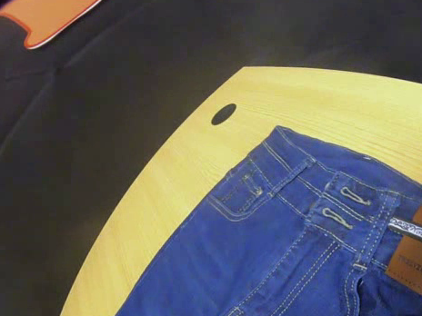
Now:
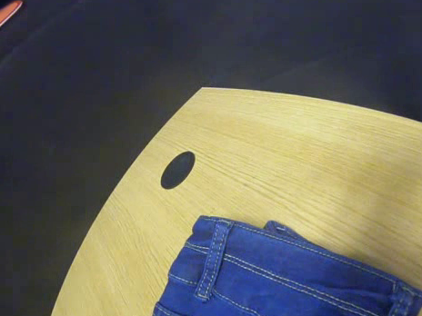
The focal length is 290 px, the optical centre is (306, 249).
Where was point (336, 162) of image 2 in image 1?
[360, 106]
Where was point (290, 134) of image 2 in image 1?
[325, 92]
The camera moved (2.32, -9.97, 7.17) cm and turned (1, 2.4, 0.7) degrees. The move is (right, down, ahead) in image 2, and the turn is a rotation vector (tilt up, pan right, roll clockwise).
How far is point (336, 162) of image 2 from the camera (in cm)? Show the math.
In image 1: (360, 106)
Lens distortion: too large to triangulate
Estimated depth ≈ 22.2 cm
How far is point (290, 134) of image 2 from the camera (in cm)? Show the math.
In image 1: (325, 92)
Lens distortion: too large to triangulate
Estimated depth ≈ 25.6 cm
